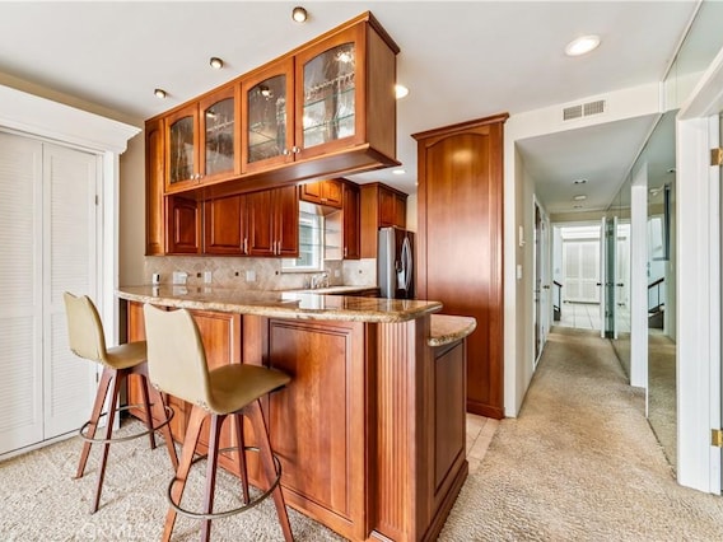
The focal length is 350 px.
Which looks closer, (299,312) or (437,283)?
(299,312)

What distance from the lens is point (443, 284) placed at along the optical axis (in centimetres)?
303

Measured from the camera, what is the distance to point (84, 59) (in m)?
1.94

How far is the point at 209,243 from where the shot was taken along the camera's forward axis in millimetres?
2976

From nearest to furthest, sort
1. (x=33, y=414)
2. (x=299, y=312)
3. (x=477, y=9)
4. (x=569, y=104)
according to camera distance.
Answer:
(x=299, y=312) < (x=477, y=9) < (x=33, y=414) < (x=569, y=104)

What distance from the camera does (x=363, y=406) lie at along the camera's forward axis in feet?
4.56

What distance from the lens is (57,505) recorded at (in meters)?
1.64

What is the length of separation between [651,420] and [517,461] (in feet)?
4.41

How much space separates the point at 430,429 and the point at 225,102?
2286 mm

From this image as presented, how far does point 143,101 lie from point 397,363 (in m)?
2.62

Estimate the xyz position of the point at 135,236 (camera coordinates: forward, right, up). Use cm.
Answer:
(275, -186, 29)

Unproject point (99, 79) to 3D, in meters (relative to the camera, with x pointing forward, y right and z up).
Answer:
(2.17, -1.70, 1.24)

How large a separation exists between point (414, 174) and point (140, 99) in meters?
2.97

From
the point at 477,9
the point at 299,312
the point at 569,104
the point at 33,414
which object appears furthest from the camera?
the point at 569,104

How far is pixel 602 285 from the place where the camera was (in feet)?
18.6

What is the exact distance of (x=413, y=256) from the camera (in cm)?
519

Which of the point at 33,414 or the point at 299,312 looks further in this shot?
the point at 33,414

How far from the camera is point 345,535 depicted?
57.9 inches

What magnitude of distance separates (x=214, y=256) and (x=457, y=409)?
2.49 meters

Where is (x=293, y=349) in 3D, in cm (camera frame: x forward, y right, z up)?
(159, -32, -36)

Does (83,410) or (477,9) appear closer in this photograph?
(477,9)

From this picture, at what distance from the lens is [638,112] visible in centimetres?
237

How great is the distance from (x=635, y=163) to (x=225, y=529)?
13.8 ft
